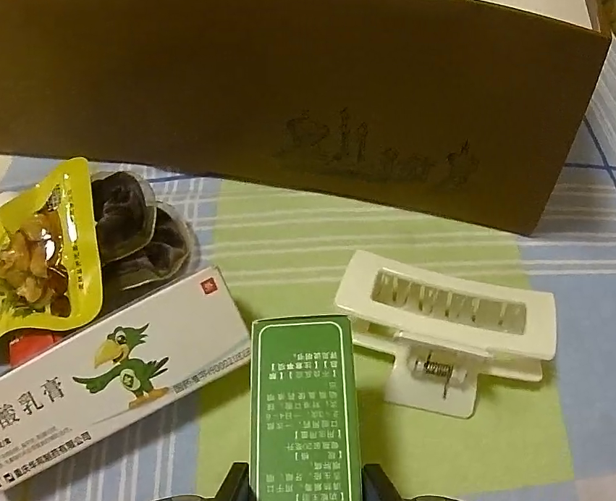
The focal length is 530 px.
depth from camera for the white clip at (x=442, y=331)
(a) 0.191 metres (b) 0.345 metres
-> (a) 0.191 metres
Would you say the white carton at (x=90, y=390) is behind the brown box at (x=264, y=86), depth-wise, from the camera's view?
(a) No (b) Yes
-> (a) No
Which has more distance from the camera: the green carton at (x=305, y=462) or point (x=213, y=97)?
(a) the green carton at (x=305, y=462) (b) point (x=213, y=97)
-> (b) point (x=213, y=97)
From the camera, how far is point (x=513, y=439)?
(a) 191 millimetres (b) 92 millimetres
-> (a) 191 millimetres
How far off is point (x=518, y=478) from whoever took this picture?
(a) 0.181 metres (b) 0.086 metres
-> (a) 0.181 metres
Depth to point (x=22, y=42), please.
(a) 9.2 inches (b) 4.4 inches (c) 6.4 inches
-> (a) 9.2 inches
